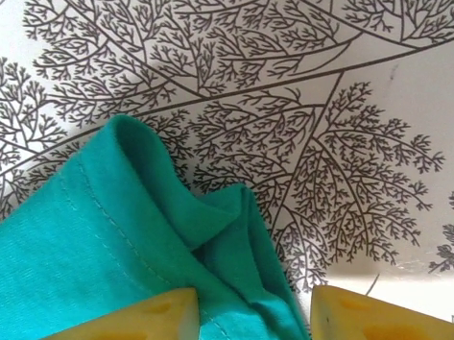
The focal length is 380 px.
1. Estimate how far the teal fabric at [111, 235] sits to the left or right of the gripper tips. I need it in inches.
left: 1.4 inches
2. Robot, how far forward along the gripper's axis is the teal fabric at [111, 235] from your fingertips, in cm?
0.8 centimeters
